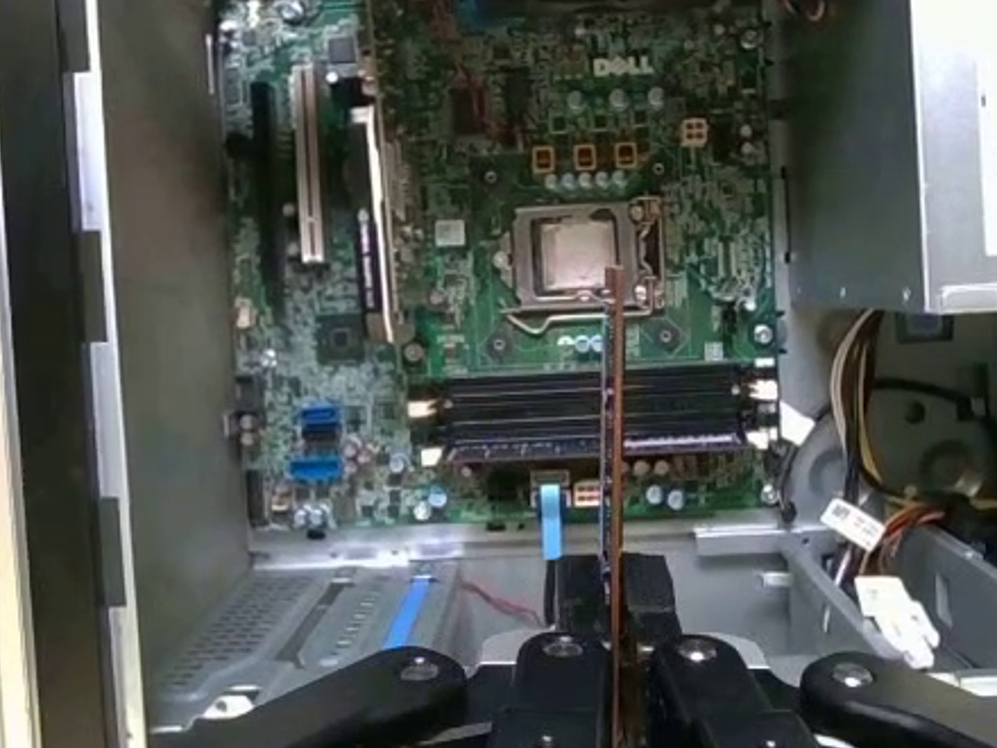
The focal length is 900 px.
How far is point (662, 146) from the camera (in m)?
0.40
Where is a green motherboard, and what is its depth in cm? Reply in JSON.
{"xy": [565, 148], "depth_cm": 40.2}
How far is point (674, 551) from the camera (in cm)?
42.4
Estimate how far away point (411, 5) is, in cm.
39.6
